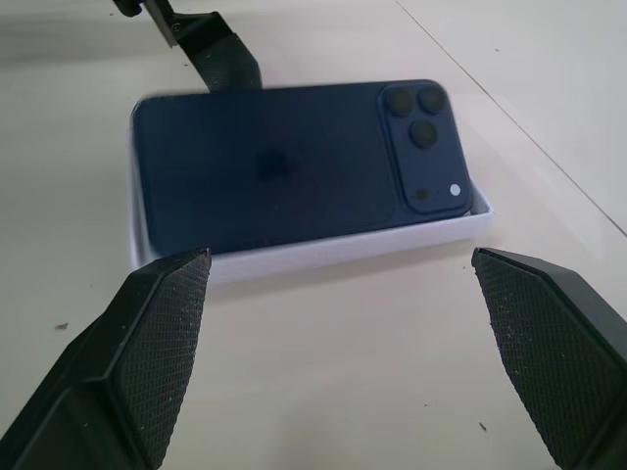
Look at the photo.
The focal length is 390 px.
[request] how far apart the white box at pixel (322, 250) and the point at (438, 230)
Report lengths in cm. Roughly is fine. Number only.
[reply] 6
[request] Which is nearer to us in this shot, the point at (533, 339) or the point at (434, 171)?
[reply] point at (533, 339)
[request] Give me the depth of the white box at pixel (322, 250). Report lengths in cm. Roughly is fine. Number only.
[reply] 17
[request] Which one is farther, camera-wise: the point at (130, 225) or the point at (415, 106)?
[reply] point at (415, 106)
